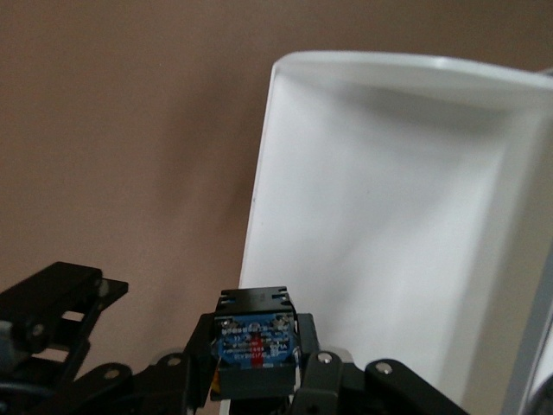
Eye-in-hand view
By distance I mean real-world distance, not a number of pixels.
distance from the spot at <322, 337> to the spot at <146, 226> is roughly 11 inches
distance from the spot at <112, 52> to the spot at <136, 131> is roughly 4 inches
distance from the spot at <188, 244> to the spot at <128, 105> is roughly 7 inches
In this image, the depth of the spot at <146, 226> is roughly 17 inches.
